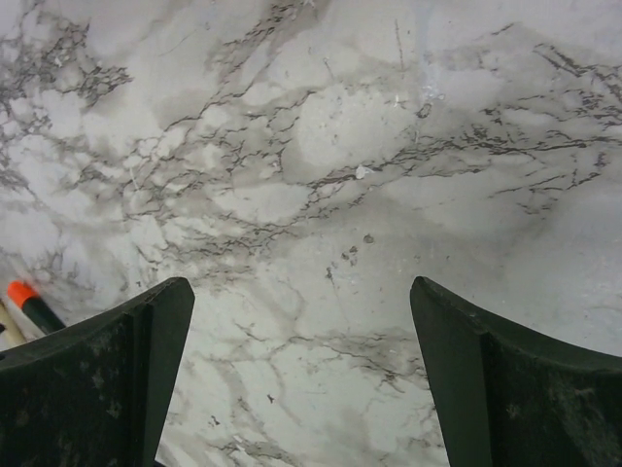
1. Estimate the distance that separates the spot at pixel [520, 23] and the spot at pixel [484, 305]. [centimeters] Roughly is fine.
13 centimeters
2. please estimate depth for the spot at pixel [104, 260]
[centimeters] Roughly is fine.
35 centimeters
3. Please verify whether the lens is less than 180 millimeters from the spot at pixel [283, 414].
no
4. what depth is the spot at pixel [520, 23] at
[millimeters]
155 millimeters
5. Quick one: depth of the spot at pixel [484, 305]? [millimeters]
192 millimeters
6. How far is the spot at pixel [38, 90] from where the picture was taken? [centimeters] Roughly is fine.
34 centimeters
